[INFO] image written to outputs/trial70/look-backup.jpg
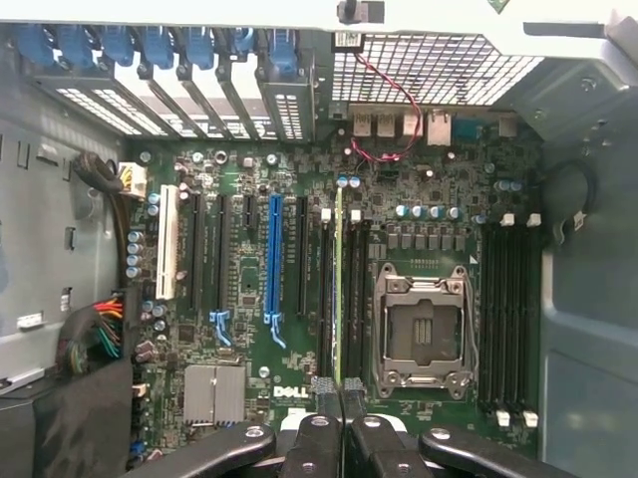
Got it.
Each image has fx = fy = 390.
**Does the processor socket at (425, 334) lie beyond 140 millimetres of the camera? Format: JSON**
{"answer": true}

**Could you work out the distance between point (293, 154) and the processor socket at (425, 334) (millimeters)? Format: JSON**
{"answer_mm": 172}

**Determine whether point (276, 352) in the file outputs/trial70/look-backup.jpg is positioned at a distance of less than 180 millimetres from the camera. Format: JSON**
{"answer": false}

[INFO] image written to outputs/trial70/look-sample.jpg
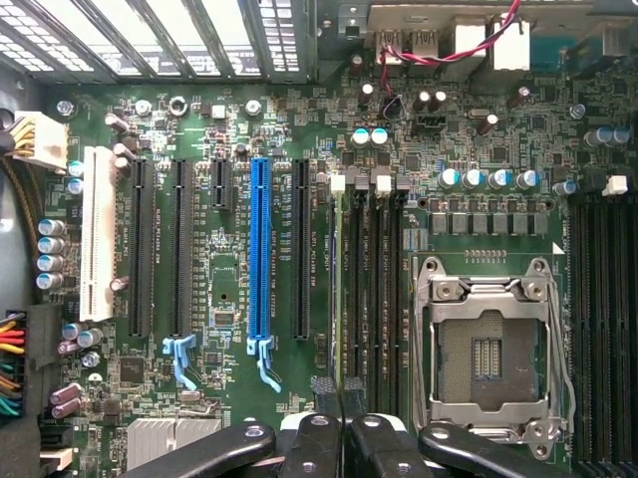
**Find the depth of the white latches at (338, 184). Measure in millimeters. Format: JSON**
{"answer_mm": 188}

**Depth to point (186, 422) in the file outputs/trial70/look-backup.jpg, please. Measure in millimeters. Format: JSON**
{"answer_mm": 296}

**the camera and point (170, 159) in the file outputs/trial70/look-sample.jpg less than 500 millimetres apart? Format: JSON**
{"answer": true}

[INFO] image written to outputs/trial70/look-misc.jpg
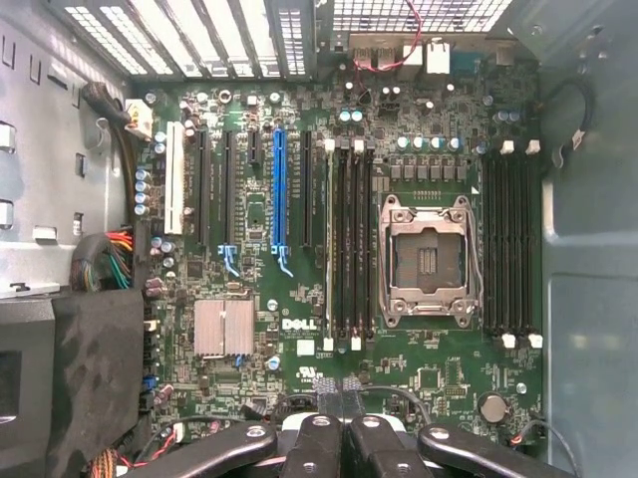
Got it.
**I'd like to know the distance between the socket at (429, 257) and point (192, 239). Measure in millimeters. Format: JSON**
{"answer_mm": 189}

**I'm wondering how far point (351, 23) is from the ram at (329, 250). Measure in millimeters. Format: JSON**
{"answer_mm": 161}

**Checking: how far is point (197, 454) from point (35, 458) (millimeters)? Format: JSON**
{"answer_mm": 162}

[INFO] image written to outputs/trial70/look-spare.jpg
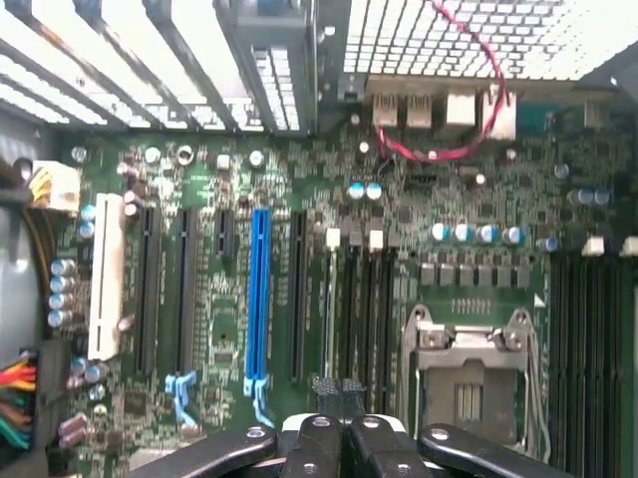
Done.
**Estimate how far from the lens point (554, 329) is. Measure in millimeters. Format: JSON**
{"answer_mm": 216}

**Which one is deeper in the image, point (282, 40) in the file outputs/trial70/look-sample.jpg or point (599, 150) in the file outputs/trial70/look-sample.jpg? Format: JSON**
{"answer": "point (599, 150) in the file outputs/trial70/look-sample.jpg"}

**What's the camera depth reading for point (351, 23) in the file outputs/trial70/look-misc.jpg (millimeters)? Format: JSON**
{"answer_mm": 272}

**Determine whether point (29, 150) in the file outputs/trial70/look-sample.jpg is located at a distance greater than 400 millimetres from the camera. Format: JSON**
{"answer": false}

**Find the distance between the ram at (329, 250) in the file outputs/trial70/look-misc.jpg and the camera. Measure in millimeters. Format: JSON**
{"answer_mm": 291}

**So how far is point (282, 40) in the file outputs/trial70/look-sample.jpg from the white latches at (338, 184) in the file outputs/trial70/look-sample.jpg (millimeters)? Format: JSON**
{"answer_mm": 68}

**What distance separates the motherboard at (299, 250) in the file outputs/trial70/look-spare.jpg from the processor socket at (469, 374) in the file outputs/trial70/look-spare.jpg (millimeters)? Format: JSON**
{"answer_mm": 115}

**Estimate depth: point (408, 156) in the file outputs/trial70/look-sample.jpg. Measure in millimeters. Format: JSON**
{"answer_mm": 208}

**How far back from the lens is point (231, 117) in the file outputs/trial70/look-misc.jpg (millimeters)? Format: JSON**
{"answer_mm": 318}

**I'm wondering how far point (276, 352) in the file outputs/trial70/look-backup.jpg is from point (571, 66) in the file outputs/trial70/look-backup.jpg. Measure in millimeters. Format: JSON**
{"answer_mm": 258}

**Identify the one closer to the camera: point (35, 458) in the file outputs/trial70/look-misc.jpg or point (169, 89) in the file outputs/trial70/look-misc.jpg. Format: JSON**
{"answer": "point (35, 458) in the file outputs/trial70/look-misc.jpg"}

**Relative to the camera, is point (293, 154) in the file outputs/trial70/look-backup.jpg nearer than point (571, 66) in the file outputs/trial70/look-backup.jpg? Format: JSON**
{"answer": false}

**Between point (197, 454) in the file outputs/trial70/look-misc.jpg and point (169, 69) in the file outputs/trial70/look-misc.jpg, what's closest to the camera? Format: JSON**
{"answer": "point (197, 454) in the file outputs/trial70/look-misc.jpg"}

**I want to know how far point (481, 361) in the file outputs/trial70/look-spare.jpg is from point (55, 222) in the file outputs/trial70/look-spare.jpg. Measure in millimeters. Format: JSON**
{"answer_mm": 248}

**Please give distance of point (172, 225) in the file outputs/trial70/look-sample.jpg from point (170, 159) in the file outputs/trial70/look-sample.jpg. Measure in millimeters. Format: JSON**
{"answer_mm": 35}

